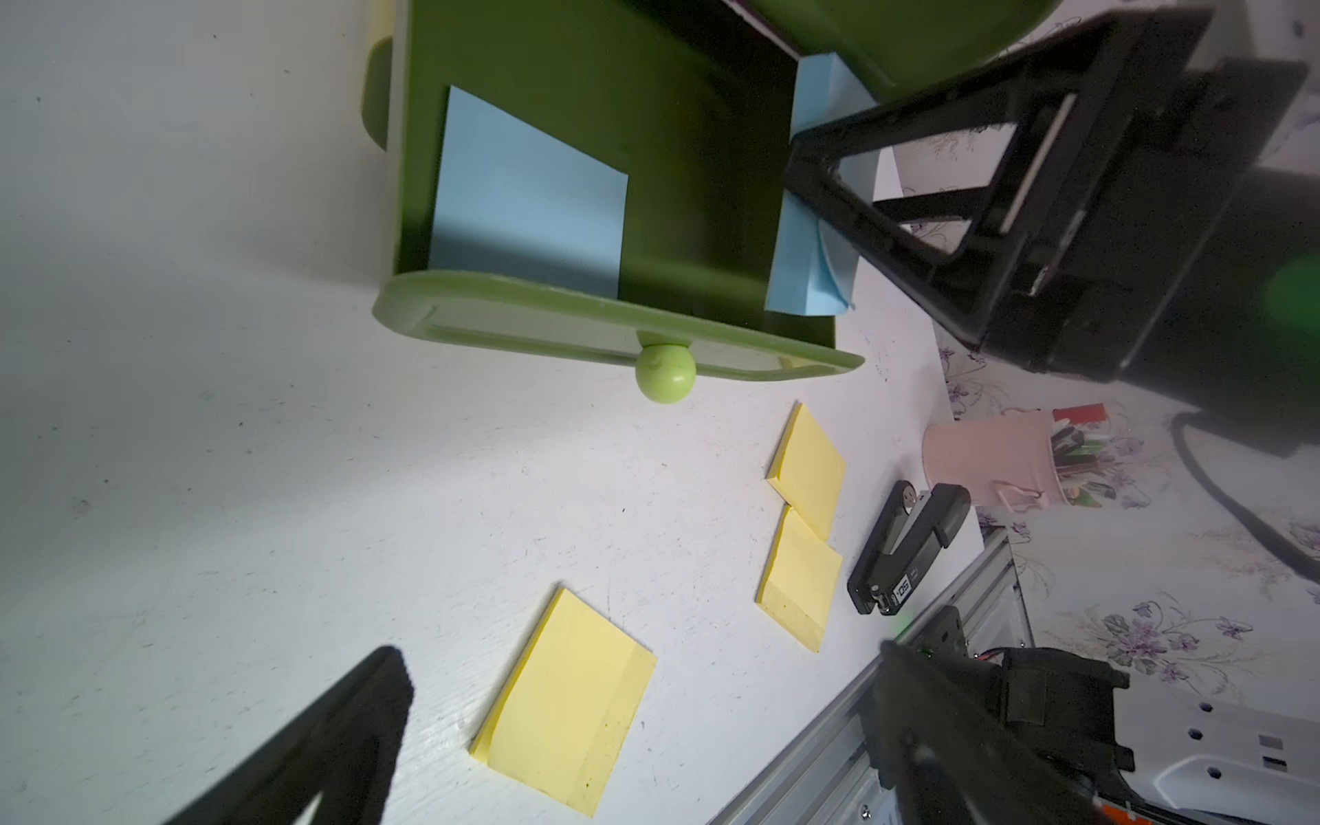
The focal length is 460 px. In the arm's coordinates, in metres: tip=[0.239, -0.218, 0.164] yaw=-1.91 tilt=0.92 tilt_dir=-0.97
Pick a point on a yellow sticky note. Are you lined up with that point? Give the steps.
Yellow sticky note: pixel (557, 726)
Spot straight below the gripper: (450, 587)
Offset right in the picture ~ 0.056 m
Offset up in the picture ~ -0.065 m
Picture right, in the arm's axes = (cos(yaw), sin(yaw)) = (cos(-1.91), sin(-1.91)) = (-0.333, -0.943)
Picture up, in the arm's axes = (-sin(yaw), cos(yaw)) = (0.943, -0.333)
Move = offset right * picture right + offset up * picture up = 0.056 * (-0.333, -0.943) + (-0.065) * (0.943, -0.333) = (-0.080, -0.031) m
Target = tip + move = (0.239, -0.218) + (-0.080, -0.031) = (0.159, -0.249) m
Length of the move = sqrt((-0.080)**2 + (-0.031)**2) = 0.086 m
Lined up (within 0.02 m)? 0.086 >= 0.02, so no
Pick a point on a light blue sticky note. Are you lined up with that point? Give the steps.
Light blue sticky note: pixel (529, 199)
Spot straight below the gripper: (450, 587)
Offset right in the picture ~ -0.006 m, ignoring height (the point only appears right of the landing spot because of the viewpoint)
Offset up in the picture ~ 0.140 m
Picture right, in the arm's axes = (cos(yaw), sin(yaw)) = (cos(-1.91), sin(-1.91)) = (-0.333, -0.943)
Picture up, in the arm's axes = (-sin(yaw), cos(yaw)) = (0.943, -0.333)
Move = offset right * picture right + offset up * picture up = -0.006 * (-0.333, -0.943) + 0.140 * (0.943, -0.333) = (0.134, -0.041) m
Target = tip + move = (0.239, -0.218) + (0.134, -0.041) = (0.373, -0.259) m
Length of the move = sqrt(0.134**2 + (-0.041)**2) = 0.140 m
Lined up (within 0.02 m)? 0.140 >= 0.02, so no
